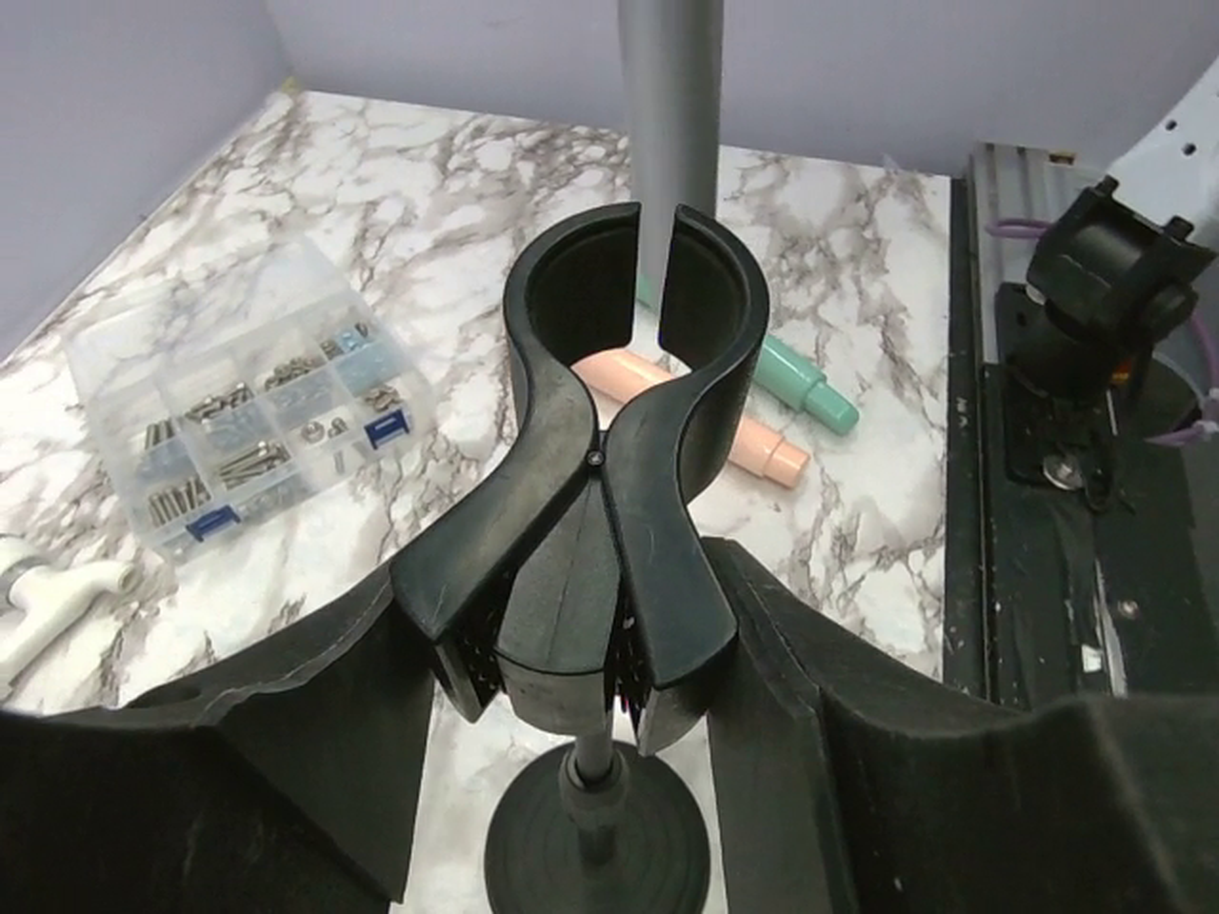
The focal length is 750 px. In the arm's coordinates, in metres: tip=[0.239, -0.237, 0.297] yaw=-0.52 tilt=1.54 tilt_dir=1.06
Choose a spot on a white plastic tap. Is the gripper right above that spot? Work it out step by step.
White plastic tap: pixel (52, 598)
Where the gripper would land: (582, 560)
Error right in the image ~ -0.334 m
Error up in the image ~ 0.127 m (as if seen from straight overhead; perspective puts the point's pixel below the landing spot)
Image right, in the arm's axes = (cos(yaw), sin(yaw)) = (cos(-0.52), sin(-0.52)) = (0.868, -0.497)
Image up, in the arm's axes = (-sin(yaw), cos(yaw)) = (0.497, 0.868)
Move = error right * image right + error up * image up = -0.334 * (0.868, -0.497) + 0.127 * (0.497, 0.868) = (-0.227, 0.276) m
Goal = tip + move = (0.239, -0.237) + (-0.227, 0.276) = (0.012, 0.039) m
Distance to move = sqrt((-0.227)**2 + 0.276**2) = 0.357 m
Lined up (within 0.02 m)? 0.357 >= 0.02, so no
